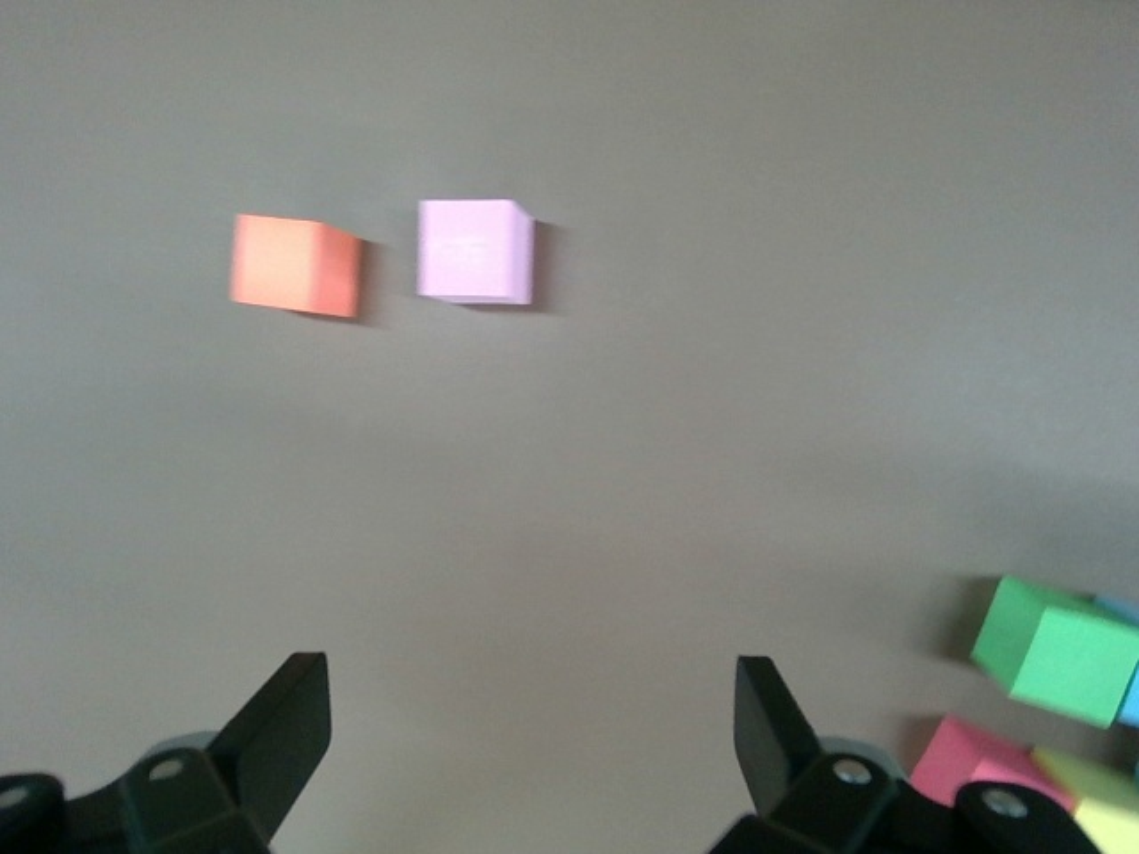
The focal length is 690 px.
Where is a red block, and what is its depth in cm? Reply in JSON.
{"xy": [298, 265], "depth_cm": 47.7}
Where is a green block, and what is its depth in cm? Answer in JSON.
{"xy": [1061, 653], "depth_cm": 42.2}
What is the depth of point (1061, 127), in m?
0.445
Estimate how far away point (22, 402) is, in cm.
60.1
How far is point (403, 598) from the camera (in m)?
0.558
